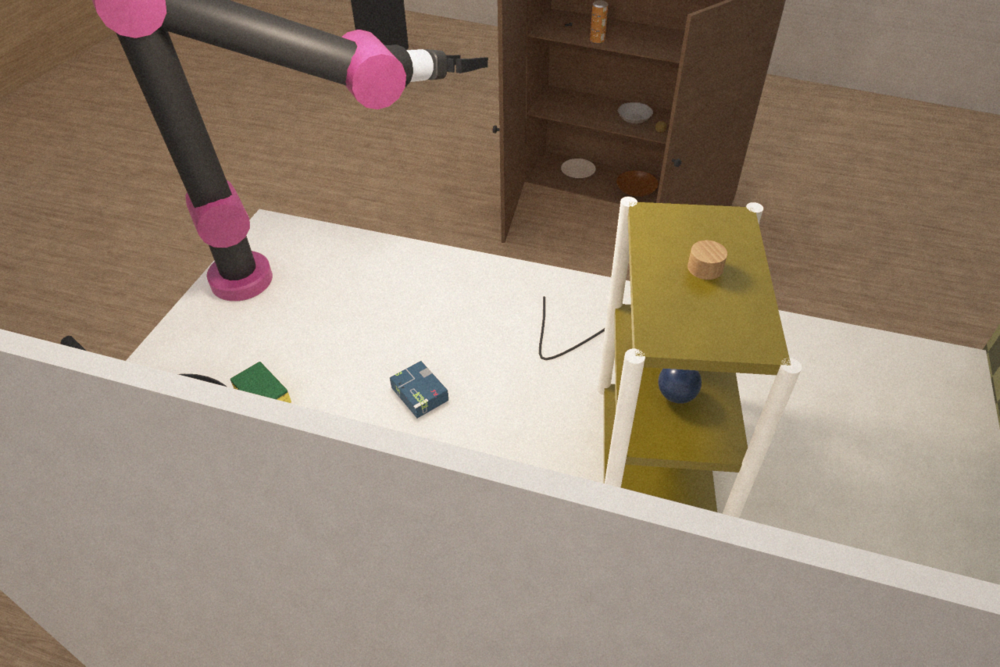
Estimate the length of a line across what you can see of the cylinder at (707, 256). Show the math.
Actual size ≈ 4.8 cm
Edge pixels: (702, 278), (712, 241)
Size in pixels = sqrt((712 - 702)^2 + (278 - 241)^2) = 38 px
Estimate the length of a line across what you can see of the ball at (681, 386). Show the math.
Actual size ≈ 5.3 cm
Edge pixels: (658, 385), (700, 387)
Size in pixels = sqrt((700 - 658)^2 + (387 - 385)^2) = 42 px
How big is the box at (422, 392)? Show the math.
Actual size ≈ 9.1 cm
Edge pixels: (403, 369), (435, 408)
Size in pixels = sqrt((435 - 403)^2 + (408 - 369)^2) = 50 px
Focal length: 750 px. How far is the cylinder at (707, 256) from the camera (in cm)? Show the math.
Depth = focal length * actual size / size in pixels = 750 * 4.8 / 38 = 94.7 cm
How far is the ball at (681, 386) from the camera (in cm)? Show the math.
Depth = focal length * actual size / size in pixels = 750 * 5.3 / 42 = 94.6 cm
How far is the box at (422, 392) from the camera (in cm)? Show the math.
Depth = focal length * actual size / size in pixels = 750 * 9.1 / 50 = 136.5 cm
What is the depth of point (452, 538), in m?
0.591
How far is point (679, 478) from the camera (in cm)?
115.3
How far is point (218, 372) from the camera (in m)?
1.339
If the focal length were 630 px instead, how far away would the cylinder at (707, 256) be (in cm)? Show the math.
Depth = focal length * actual size / size in pixels = 630 * 4.8 / 38 = 79.6 cm
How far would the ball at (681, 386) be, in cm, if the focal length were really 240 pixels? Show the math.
Depth = focal length * actual size / size in pixels = 240 * 5.3 / 42 = 30.3 cm
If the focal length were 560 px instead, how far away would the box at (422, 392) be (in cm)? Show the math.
Depth = focal length * actual size / size in pixels = 560 * 9.1 / 50 = 101.9 cm
